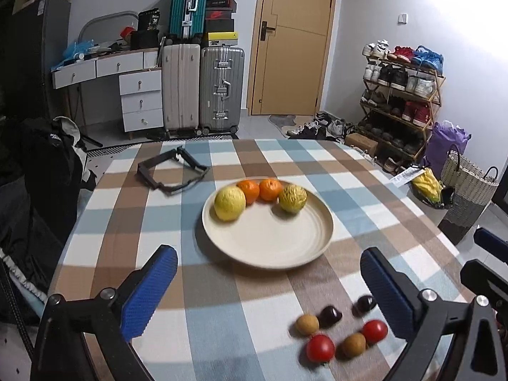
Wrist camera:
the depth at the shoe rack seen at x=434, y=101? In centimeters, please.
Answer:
117.2 centimeters
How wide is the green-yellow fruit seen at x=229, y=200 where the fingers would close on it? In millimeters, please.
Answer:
47 millimeters
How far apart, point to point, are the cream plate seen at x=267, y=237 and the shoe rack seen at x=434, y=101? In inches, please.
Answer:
63.6 inches
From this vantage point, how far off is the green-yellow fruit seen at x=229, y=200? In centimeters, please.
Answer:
31.0 centimeters
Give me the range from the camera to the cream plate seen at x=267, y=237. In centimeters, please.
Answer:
31.3 centimeters
